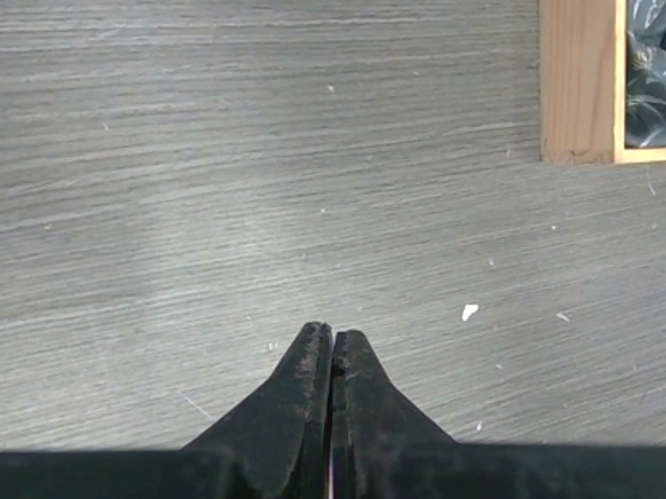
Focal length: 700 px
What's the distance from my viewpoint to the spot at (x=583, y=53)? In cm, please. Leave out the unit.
32.5
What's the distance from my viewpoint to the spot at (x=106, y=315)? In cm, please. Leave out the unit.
26.9
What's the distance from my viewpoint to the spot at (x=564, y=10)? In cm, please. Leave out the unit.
33.4
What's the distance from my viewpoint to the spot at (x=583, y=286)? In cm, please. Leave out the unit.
38.2
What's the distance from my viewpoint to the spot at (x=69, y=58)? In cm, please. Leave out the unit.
25.2
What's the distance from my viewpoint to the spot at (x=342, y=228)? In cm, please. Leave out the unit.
31.1
